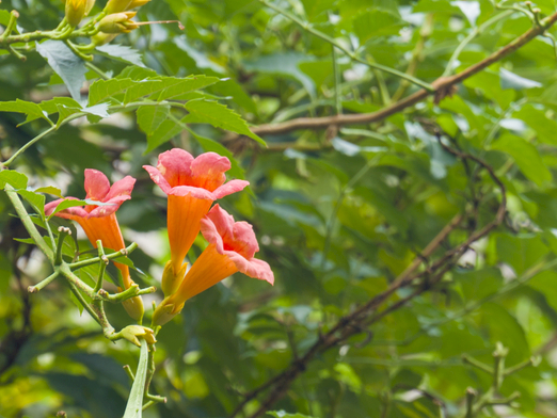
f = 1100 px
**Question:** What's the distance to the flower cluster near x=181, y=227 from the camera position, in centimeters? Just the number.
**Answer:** 48.1

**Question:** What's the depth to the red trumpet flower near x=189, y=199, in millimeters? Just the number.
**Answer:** 474

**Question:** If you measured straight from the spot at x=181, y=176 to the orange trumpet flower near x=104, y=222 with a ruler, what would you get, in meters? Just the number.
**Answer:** 0.040

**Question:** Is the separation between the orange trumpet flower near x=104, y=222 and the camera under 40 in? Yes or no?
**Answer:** Yes

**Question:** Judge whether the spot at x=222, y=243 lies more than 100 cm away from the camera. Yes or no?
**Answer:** No

